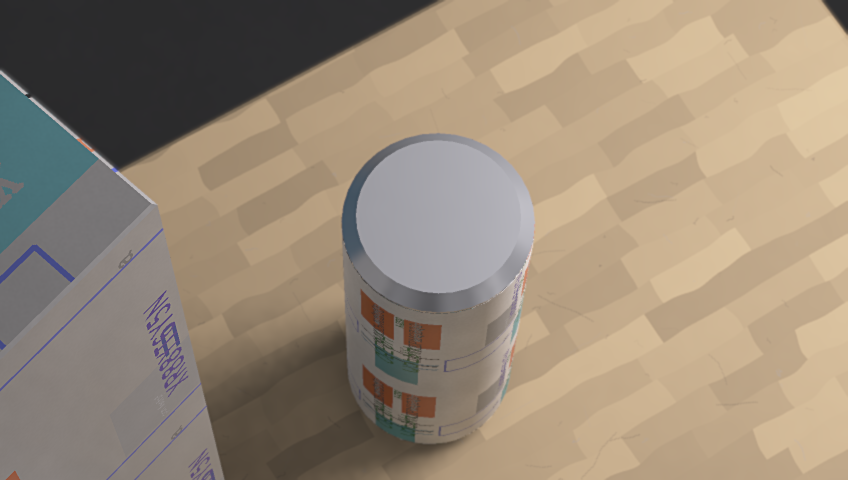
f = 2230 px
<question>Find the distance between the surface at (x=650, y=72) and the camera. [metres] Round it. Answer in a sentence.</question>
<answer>The surface at (x=650, y=72) sits about 0.77m away.</answer>
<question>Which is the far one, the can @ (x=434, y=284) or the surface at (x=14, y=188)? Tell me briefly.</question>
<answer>Probably the can @ (x=434, y=284).</answer>
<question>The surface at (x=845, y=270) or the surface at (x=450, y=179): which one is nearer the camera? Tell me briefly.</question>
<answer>The surface at (x=450, y=179), I think.</answer>
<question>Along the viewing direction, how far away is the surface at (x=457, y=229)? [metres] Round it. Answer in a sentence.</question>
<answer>I'd estimate 0.61m.</answer>
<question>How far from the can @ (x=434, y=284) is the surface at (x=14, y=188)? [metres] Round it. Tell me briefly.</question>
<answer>roughly 0.19m</answer>
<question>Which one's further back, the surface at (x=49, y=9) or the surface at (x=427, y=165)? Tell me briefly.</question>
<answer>Probably the surface at (x=49, y=9).</answer>
